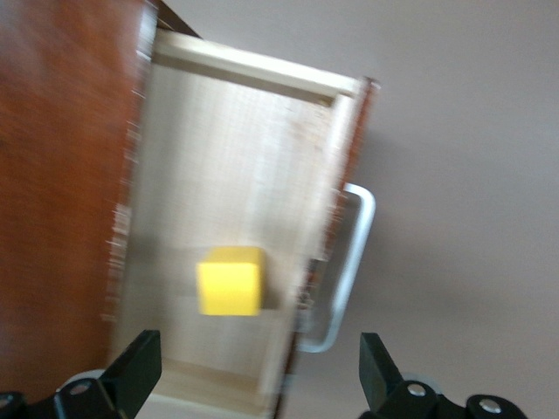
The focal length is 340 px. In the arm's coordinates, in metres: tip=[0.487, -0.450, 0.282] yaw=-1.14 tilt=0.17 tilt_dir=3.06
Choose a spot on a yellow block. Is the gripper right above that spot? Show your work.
Yellow block: at (230, 272)
Spot straight below the gripper: (285, 236)
Offset right in the picture ~ -0.044 m
Offset up in the picture ~ -0.017 m
Picture right, in the arm's axes = (cos(yaw), sin(yaw)) = (cos(-1.14), sin(-1.14)) = (0.418, -0.909)
Picture up, in the arm's axes = (-sin(yaw), cos(yaw)) = (0.909, 0.418)
Move = offset right * picture right + offset up * picture up = -0.044 * (0.418, -0.909) + (-0.017) * (0.909, 0.418) = (-0.034, 0.033) m
Goal = tip + move = (0.487, -0.450) + (-0.034, 0.033) = (0.453, -0.417) m
Distance to move = sqrt((-0.034)**2 + 0.033**2) = 0.047 m
Lined up (within 0.02 m)? 0.047 >= 0.02, so no
